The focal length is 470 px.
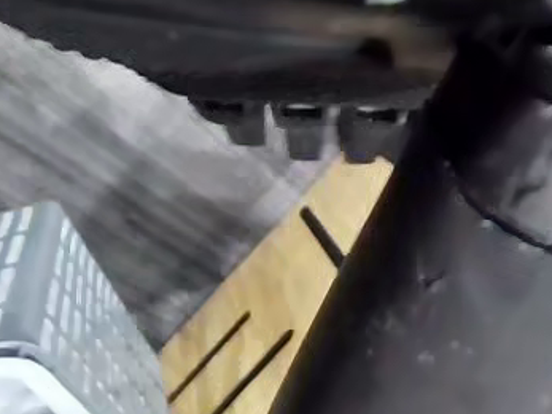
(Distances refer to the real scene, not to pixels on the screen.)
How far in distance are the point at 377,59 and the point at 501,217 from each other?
2.5 centimetres

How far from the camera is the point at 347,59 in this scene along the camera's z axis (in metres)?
0.06

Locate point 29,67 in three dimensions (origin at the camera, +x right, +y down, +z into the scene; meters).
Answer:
(-0.289, -0.165, 0.642)

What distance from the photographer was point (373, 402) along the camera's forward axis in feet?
0.17

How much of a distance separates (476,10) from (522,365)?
3.8 cm

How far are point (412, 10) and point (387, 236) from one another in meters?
0.03

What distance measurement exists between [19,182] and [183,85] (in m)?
0.69

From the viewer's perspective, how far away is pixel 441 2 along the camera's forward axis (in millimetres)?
45

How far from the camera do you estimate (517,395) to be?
4.8 centimetres

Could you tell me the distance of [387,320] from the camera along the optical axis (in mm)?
53

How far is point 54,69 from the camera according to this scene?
0.65 m

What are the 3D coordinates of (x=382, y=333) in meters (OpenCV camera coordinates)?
(0.012, 0.015, 0.053)

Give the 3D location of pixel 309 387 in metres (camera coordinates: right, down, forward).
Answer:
(0.004, 0.023, 0.059)

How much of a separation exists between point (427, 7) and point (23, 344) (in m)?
0.30

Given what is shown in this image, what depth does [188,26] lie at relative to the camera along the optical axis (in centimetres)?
5.4

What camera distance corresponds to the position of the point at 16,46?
63.1 cm

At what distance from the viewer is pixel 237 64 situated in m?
0.06
